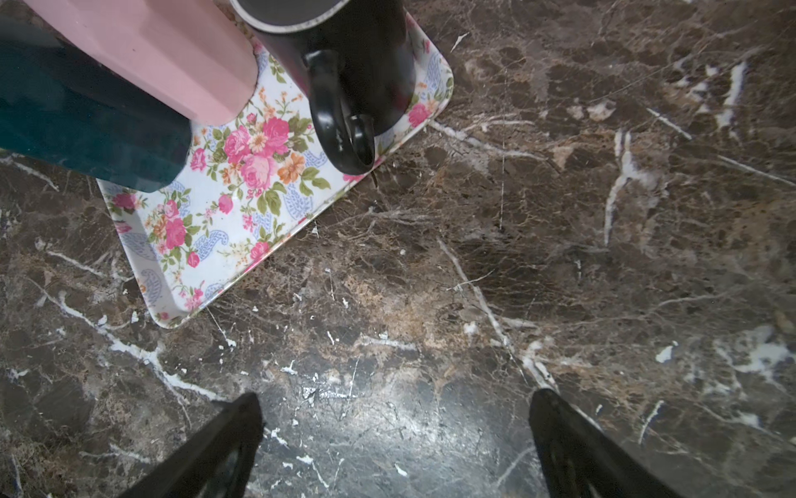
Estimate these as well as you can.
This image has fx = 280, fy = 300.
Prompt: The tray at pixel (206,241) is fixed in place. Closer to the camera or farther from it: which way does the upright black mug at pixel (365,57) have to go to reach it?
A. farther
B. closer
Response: A.

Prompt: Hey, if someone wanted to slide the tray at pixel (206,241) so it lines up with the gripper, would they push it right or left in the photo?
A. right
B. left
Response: A.

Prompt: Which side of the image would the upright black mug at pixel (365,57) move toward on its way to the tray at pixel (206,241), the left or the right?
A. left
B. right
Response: A.

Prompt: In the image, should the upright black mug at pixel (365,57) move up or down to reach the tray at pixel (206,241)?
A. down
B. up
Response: A.

